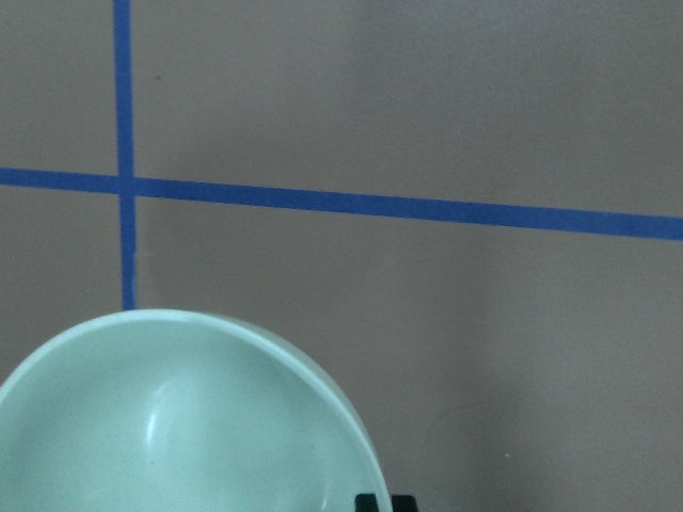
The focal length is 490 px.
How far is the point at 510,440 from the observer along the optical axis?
0.251 metres

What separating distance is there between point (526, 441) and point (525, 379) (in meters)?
0.033

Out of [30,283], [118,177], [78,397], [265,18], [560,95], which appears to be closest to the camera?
[78,397]

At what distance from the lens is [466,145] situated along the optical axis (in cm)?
23.2

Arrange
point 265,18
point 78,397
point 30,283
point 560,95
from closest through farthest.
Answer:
1. point 78,397
2. point 560,95
3. point 265,18
4. point 30,283

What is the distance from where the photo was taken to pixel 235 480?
0.625 ft

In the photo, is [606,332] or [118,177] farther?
[118,177]

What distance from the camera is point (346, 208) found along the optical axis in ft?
0.819

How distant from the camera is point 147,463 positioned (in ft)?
0.614

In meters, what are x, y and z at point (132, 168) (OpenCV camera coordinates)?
(-0.115, -0.047, 0.270)

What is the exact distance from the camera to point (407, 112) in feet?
0.773

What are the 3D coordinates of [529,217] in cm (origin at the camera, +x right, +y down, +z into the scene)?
(8.9, -1.8, 23.2)

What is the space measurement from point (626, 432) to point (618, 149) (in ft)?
0.445

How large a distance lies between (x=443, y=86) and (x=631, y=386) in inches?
6.62

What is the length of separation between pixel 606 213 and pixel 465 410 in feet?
0.386

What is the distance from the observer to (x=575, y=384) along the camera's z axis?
0.787 ft

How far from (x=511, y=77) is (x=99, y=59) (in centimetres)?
21.3

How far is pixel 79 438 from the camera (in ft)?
0.592

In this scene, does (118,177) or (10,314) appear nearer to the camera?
(118,177)

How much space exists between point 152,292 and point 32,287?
8.1 centimetres

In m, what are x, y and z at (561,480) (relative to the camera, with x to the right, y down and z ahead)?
(0.112, 0.115, 0.249)

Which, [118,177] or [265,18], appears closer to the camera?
[265,18]

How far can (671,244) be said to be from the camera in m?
0.221
